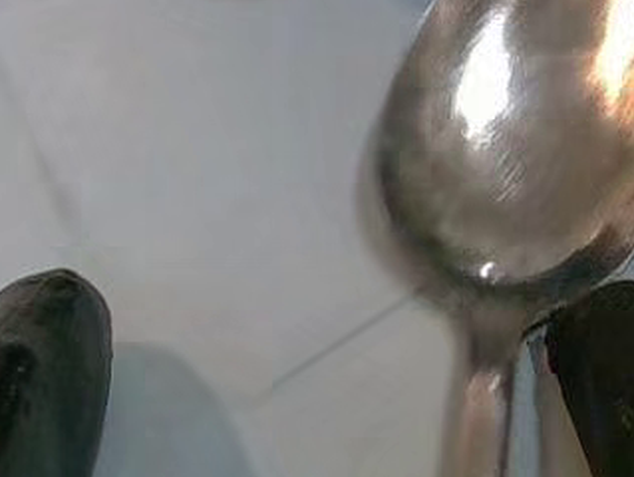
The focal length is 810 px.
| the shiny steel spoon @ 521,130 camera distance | 4 inches |
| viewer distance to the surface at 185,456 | 4 inches |
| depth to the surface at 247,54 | 6 inches |
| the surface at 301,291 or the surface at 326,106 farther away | the surface at 326,106 |
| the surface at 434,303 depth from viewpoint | 4 inches |
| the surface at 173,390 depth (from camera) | 4 inches |
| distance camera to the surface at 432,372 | 4 inches |
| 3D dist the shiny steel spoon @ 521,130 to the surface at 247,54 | 2 inches |
